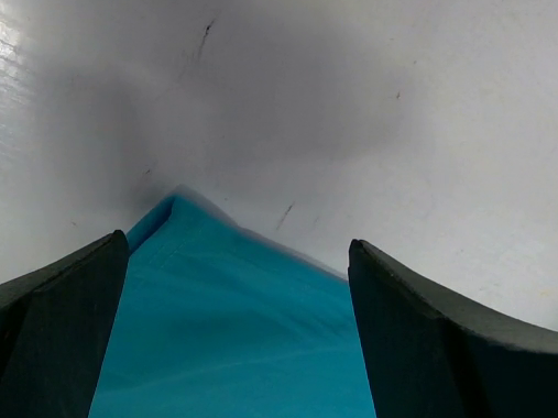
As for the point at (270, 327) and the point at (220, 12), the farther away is the point at (270, 327).
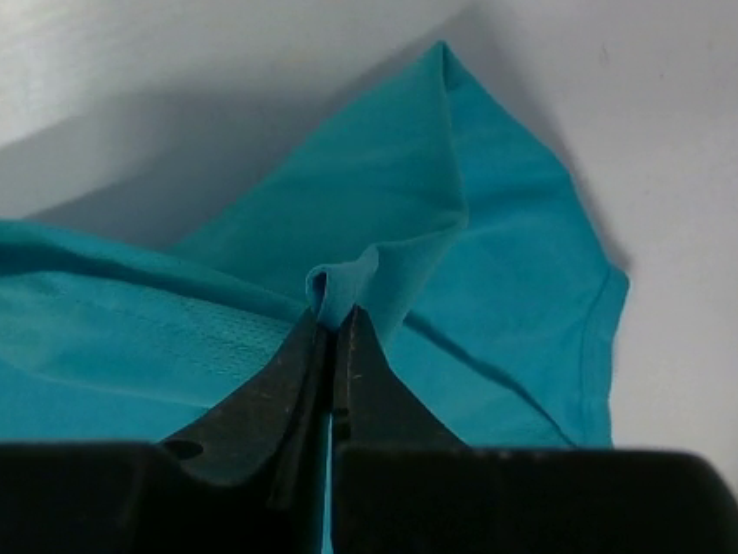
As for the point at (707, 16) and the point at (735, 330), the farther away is the point at (735, 330).
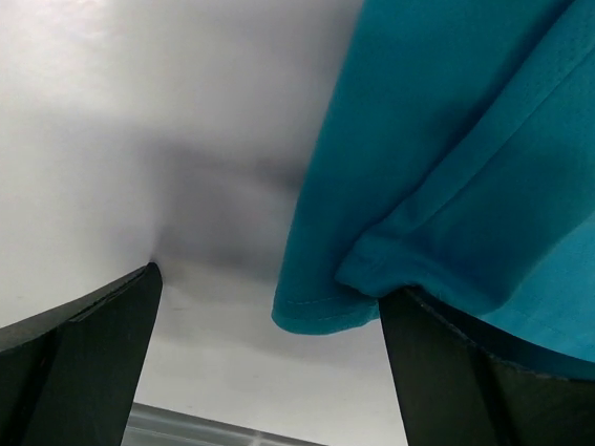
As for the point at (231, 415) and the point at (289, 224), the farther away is the point at (231, 415).
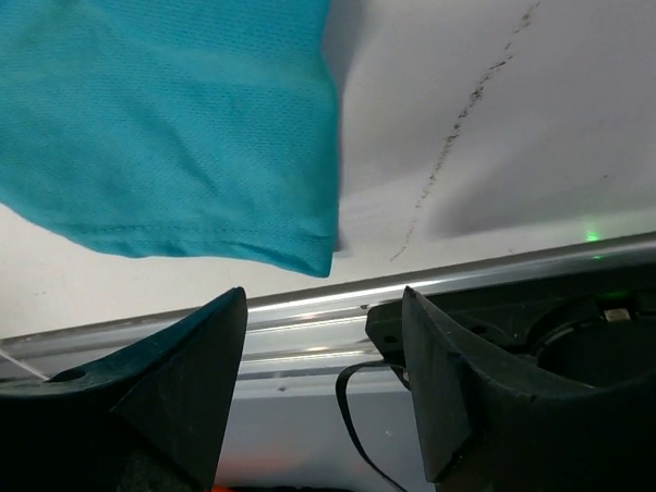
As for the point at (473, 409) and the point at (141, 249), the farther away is the point at (141, 249).
